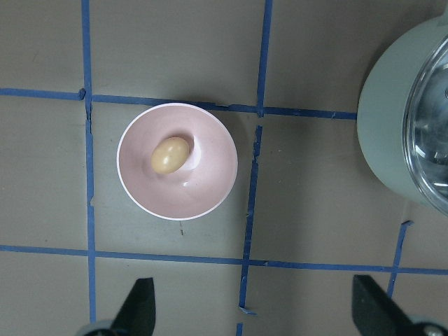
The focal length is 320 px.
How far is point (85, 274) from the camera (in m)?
0.512
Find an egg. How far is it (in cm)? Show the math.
Pixel: (170, 155)
Endpoints: (154, 170), (185, 140)
Span in the image = sqrt((185 - 154)^2 + (170 - 140)^2) = 43 px
Actual span: about 5.9 cm
Distance from the camera = focal length * actual span / span in the image = 320 * 5.9 / 43 = 43.9 cm
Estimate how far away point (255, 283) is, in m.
0.521
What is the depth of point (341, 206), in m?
0.493
